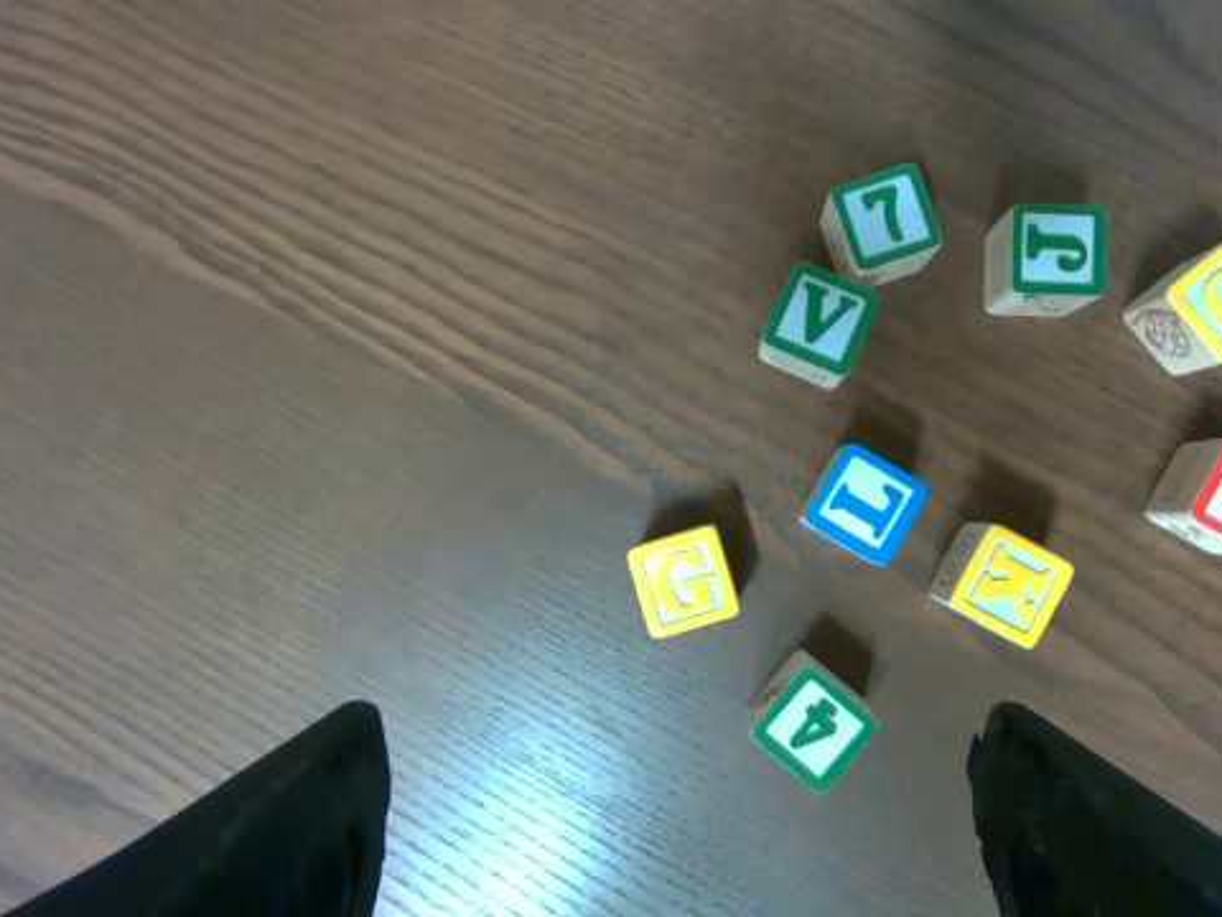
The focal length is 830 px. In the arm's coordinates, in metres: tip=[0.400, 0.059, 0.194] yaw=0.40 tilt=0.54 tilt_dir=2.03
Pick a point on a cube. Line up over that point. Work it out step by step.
Cube: at (1213, 304)
Spot straight below the gripper: (688, 608)
Error right in the image ~ 0.167 m
Error up in the image ~ 0.098 m
Image right, in the arm's axes = (cos(yaw), sin(yaw)) = (cos(0.40), sin(0.40)) = (0.921, 0.389)
Image up, in the arm's axes = (-sin(yaw), cos(yaw)) = (-0.389, 0.921)
Move = error right * image right + error up * image up = 0.167 * (0.921, 0.389) + 0.098 * (-0.389, 0.921) = (0.116, 0.155) m
New position = tip + move = (0.400, 0.059) + (0.116, 0.155) = (0.516, 0.214) m
Length of the move = sqrt(0.116**2 + 0.155**2) = 0.194 m
Lined up already (within 0.02 m)? 0.194 >= 0.02, so no
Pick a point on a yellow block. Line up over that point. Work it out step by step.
Yellow block: at (681, 569)
Spot straight below the gripper: (688, 608)
Error right in the image ~ -0.002 m
Error up in the image ~ 0.013 m
Image right, in the arm's axes = (cos(yaw), sin(yaw)) = (cos(0.40), sin(0.40)) = (0.921, 0.389)
Image up, in the arm's axes = (-sin(yaw), cos(yaw)) = (-0.389, 0.921)
Move = error right * image right + error up * image up = -0.002 * (0.921, 0.389) + 0.013 * (-0.389, 0.921) = (-0.007, 0.011) m
New position = tip + move = (0.400, 0.059) + (-0.007, 0.011) = (0.393, 0.070) m
Length of the move = sqrt((-0.007)**2 + 0.011**2) = 0.013 m
Lined up already (within 0.02 m)? 0.013 < 0.02, so yes
